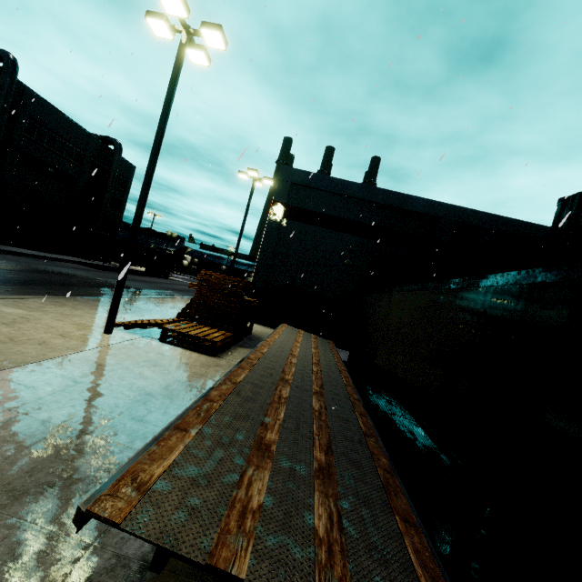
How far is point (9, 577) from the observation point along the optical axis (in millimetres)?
2295

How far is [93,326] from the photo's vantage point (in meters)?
9.53

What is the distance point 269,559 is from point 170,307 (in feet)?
56.3

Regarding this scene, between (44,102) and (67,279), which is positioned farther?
(44,102)

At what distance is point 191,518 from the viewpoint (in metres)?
1.60

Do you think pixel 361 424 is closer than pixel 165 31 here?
Yes

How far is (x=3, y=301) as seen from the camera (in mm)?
9641

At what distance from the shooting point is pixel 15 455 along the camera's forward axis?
3.51 meters

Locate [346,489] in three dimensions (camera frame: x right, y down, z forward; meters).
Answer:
(0.45, 1.61, 2.36)

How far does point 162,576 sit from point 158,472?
5.38 ft

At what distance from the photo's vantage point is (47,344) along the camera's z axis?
7.06 m

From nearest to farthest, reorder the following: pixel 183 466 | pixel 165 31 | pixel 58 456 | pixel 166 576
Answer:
1. pixel 183 466
2. pixel 166 576
3. pixel 58 456
4. pixel 165 31

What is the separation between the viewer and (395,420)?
351 inches

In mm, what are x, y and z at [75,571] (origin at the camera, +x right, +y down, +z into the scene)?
(-1816, 2369, 2457)

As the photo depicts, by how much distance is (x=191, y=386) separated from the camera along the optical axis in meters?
6.81

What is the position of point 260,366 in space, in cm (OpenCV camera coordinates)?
(-50, 125, 480)

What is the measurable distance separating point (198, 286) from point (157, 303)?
736cm

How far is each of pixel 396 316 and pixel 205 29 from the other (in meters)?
10.3

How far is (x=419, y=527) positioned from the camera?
7.18ft

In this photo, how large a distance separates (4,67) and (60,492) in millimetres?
35917

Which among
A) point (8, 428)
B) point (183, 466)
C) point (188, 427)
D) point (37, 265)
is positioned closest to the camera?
point (183, 466)

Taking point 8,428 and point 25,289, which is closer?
point 8,428

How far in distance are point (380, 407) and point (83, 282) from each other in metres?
20.5
